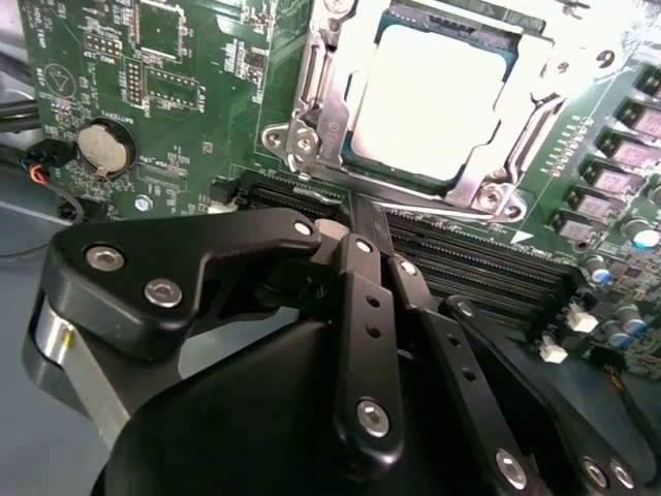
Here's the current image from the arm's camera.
**Question:** Pixel (32, 56) is how far from the camera?
**Answer:** 150 millimeters

**Question:** Distance of the green motherboard @ (156, 62) from the lens?
**Answer:** 144 millimeters

**Question:** Roughly how far is the cpu @ (429, 98) from the green motherboard @ (156, 62) in the actual scene?
**Answer:** 96 millimeters

**Question:** In this picture, how far from the camera is the cpu @ (429, 98)?
**Answer:** 129 millimeters

**Question:** Give me the range from the camera to pixel (462, 70).
**Answer:** 123 millimeters

**Question:** What's the length of the vector from pixel (32, 56) to pixel (313, 133)?
**Answer:** 109 millimeters

**Question:** How far does the camera sit from pixel (313, 133)?
**Answer:** 143 millimeters

